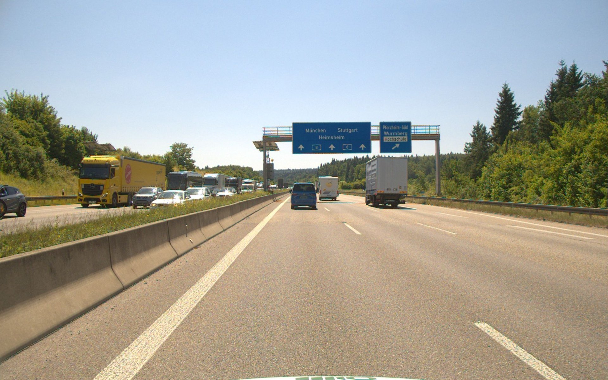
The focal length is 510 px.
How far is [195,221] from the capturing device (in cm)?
1386

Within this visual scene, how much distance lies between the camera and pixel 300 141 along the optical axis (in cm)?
5993

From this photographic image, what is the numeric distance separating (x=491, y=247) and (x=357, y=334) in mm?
8906

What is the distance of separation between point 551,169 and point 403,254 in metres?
28.6

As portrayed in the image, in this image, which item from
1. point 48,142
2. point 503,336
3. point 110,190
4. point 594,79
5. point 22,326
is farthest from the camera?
point 594,79

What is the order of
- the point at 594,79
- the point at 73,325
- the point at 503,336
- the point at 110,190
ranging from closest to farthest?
the point at 503,336
the point at 73,325
the point at 110,190
the point at 594,79

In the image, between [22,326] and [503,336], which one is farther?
[503,336]

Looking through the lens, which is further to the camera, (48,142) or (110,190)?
(48,142)

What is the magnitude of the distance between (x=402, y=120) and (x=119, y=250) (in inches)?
2158

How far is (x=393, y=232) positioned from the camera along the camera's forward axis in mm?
17375

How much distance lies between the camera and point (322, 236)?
626 inches

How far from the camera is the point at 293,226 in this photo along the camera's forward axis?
64.1 feet

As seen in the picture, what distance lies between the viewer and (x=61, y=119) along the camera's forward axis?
204 ft

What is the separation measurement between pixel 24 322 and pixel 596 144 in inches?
1323

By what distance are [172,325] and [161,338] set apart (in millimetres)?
473

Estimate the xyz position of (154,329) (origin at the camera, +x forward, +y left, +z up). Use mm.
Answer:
(5425, 1644, -1439)

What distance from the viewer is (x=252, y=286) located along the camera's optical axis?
7.80 meters

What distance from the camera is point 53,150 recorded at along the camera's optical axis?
6023 centimetres

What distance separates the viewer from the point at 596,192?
30.7 metres

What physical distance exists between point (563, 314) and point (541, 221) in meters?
18.7

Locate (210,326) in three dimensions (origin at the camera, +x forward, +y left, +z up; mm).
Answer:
(5661, 1094, -1468)

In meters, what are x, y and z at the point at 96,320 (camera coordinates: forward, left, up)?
(5.80, 2.41, -1.45)

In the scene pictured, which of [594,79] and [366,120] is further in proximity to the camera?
[594,79]
